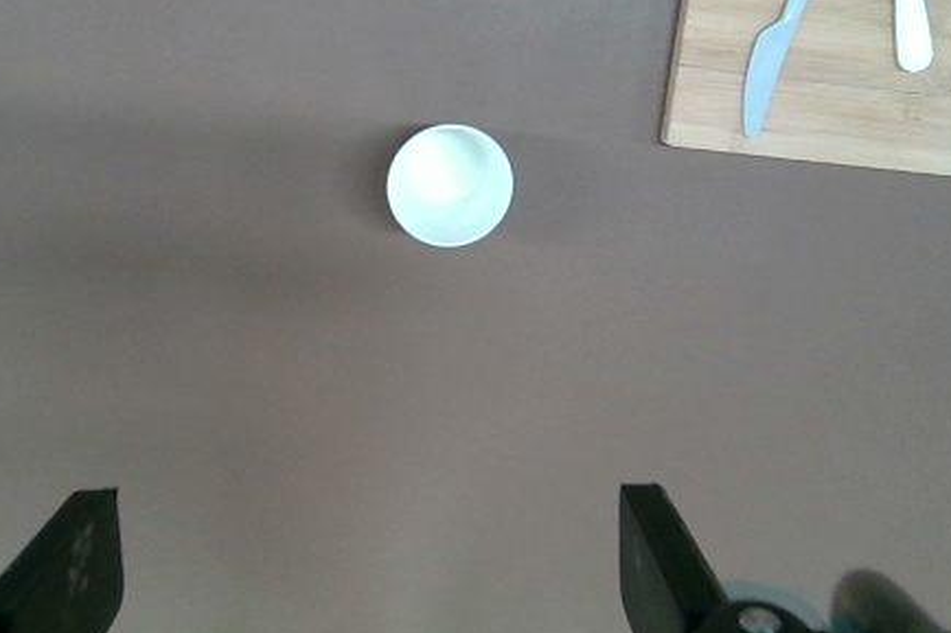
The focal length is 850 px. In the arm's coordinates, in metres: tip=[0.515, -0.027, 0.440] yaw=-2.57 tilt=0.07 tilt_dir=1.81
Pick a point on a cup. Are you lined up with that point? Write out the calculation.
Cup: at (452, 176)
Where the gripper would land: (416, 178)
Error right in the image ≈ 0.023 m
Error up in the image ≈ 0.002 m
Image right, in the arm's axes = (cos(yaw), sin(yaw)) = (cos(-2.57), sin(-2.57)) = (-0.841, -0.541)
Image up, in the arm's axes = (-sin(yaw), cos(yaw)) = (0.541, -0.841)
Move = error right × image right + error up × image up = 0.023 × (-0.841, -0.541) + 0.002 × (0.541, -0.841) = (-0.018, -0.014) m
Goal = tip + move = (0.515, -0.027) + (-0.018, -0.014) = (0.497, -0.041) m
Length of the move = √((-0.018)² + (-0.014)²) = 0.023 m
Lined up (within 0.02 m)? 0.023 ≥ 0.02, so no
